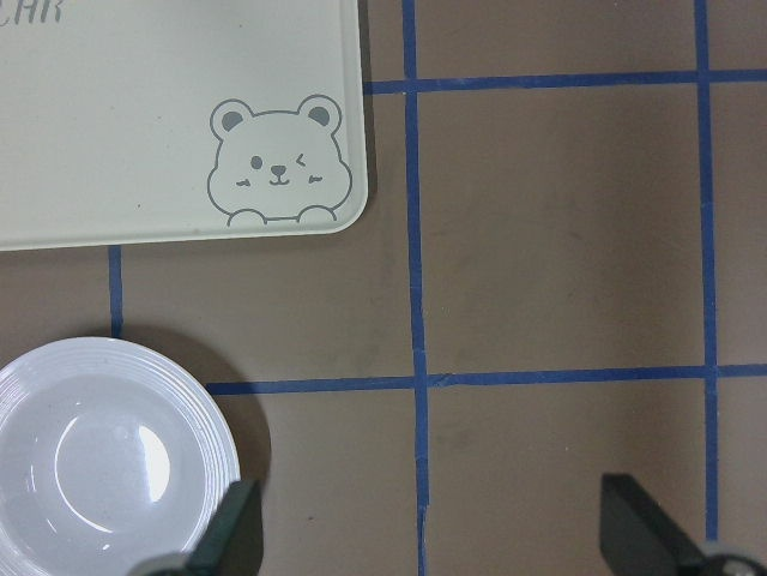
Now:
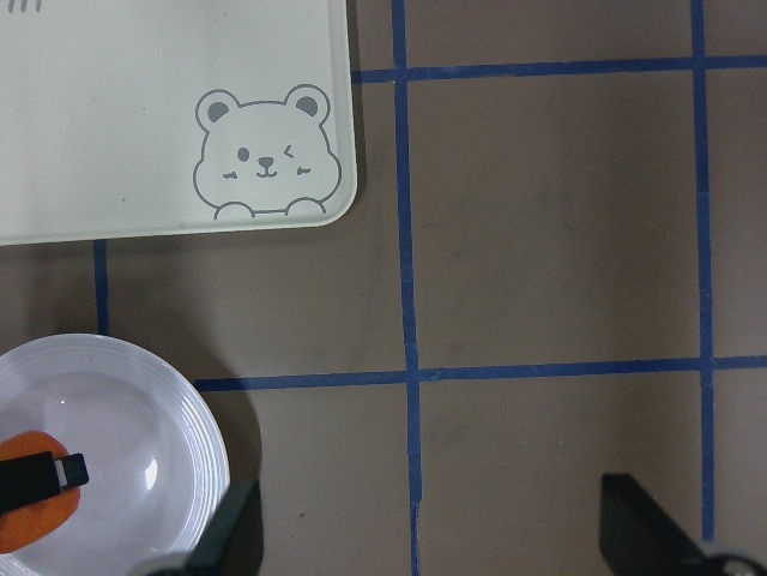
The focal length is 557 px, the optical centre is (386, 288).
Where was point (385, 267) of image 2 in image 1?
[394, 273]
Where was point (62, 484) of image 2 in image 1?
moved
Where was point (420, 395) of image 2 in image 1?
[427, 400]
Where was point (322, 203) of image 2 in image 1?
[334, 211]
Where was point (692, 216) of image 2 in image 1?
[696, 226]
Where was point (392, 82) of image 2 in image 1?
[402, 93]
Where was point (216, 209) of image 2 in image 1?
[229, 216]
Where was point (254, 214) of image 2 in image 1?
[266, 221]
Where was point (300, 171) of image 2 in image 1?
[311, 179]
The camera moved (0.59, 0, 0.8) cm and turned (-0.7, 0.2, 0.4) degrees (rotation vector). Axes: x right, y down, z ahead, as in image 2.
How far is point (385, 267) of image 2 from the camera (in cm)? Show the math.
Same point in image 1: (394, 273)
Lens distortion: small
Corrected for the turn = (394, 273) rotated by (0.7, -0.2, -0.4) degrees = (392, 266)
Parallax in x = 392 - 385 = 7 px, too small to triangulate
Estimated depth ≈ 44.7 cm
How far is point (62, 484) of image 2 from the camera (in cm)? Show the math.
Same point in image 1: it moved, so can't triangulate
Estimated depth ≈ 34.4 cm
